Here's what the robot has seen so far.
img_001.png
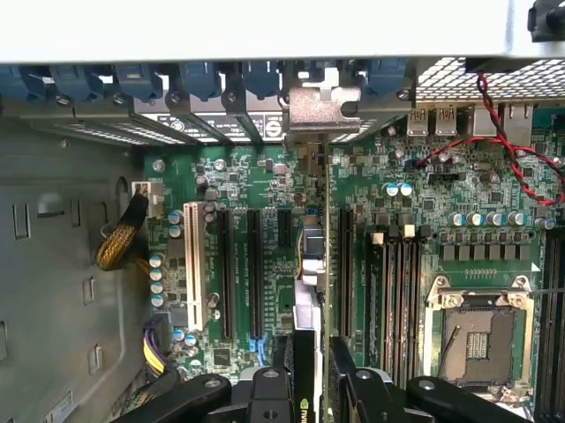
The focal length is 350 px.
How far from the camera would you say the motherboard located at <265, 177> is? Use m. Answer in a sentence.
The distance between the lens and the motherboard located at <265, 177> is 0.235 m.

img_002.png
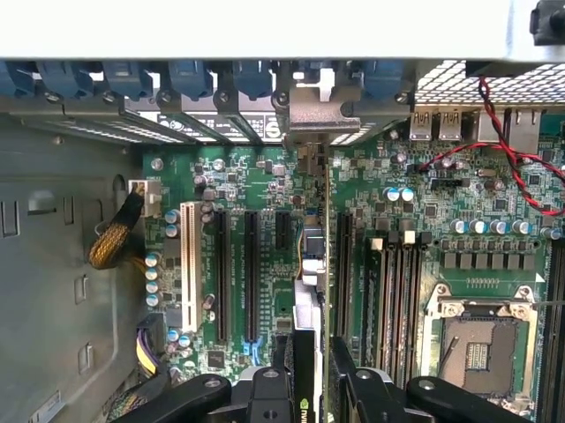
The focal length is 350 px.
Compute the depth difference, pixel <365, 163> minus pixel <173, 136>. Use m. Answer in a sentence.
The camera's distance to pixel <365, 163> is greater than its distance to pixel <173, 136> by 0.040 m.

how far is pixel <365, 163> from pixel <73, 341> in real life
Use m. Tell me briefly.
Straight-line distance, pixel <73, 341> to pixel <365, 163>: 0.196 m.

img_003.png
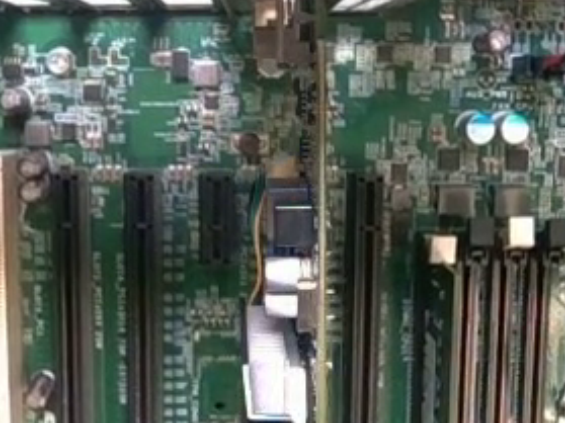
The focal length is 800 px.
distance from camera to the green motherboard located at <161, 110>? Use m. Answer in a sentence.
The distance from the camera to the green motherboard located at <161, 110> is 0.218 m.

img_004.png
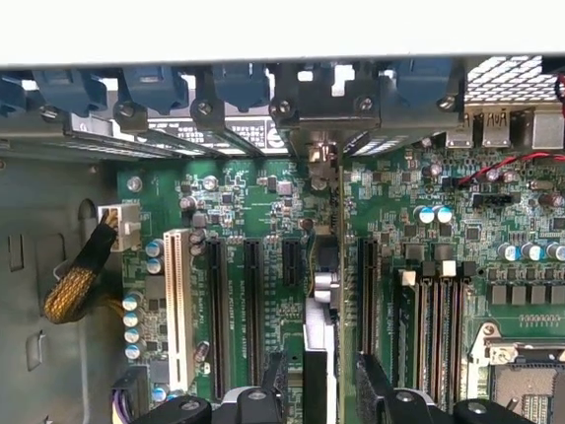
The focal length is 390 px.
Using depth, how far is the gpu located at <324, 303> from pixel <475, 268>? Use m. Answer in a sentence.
Pixel <475, 268> lies at a distance from the gpu located at <324, 303> of about 0.086 m.

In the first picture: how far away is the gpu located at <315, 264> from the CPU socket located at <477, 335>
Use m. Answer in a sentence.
The CPU socket located at <477, 335> and the gpu located at <315, 264> are 0.176 m apart.

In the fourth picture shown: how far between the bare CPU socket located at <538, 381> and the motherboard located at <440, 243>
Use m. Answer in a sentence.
As the crow flies, the bare CPU socket located at <538, 381> to the motherboard located at <440, 243> is 0.095 m.

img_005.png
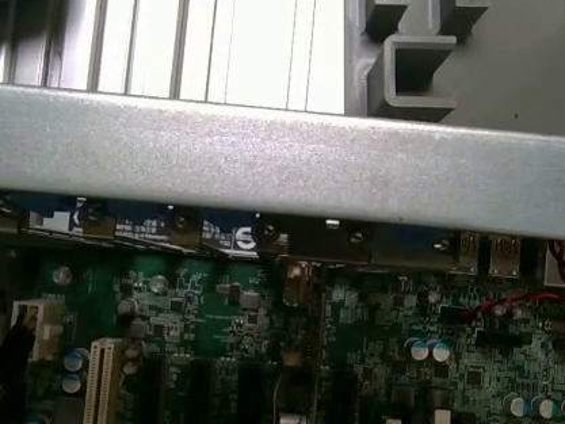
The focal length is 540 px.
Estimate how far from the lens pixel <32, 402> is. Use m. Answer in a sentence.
Pixel <32, 402> is at a depth of 0.221 m.

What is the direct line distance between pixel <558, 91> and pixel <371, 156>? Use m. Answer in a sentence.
As the crow flies, pixel <558, 91> to pixel <371, 156> is 0.219 m.

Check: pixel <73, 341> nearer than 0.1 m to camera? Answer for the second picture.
No.

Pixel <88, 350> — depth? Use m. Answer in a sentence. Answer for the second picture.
The image puts pixel <88, 350> at a depth of 0.186 m.

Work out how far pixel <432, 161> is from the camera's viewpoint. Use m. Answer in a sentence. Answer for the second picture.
The z-distance from the camera to pixel <432, 161> is 0.200 m.

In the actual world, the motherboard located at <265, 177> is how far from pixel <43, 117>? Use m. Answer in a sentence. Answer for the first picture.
In the real scene, the motherboard located at <265, 177> and pixel <43, 117> are separated by 0.134 m, point to point.

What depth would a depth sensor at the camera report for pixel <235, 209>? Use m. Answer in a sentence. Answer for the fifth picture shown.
The camera is separated from pixel <235, 209> by 0.084 m.

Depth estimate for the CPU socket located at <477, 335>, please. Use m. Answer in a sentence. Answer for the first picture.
From the lens, the CPU socket located at <477, 335> is about 0.243 m away.

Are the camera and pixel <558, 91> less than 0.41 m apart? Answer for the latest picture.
Yes.

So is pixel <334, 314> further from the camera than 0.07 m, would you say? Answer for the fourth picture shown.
Yes.

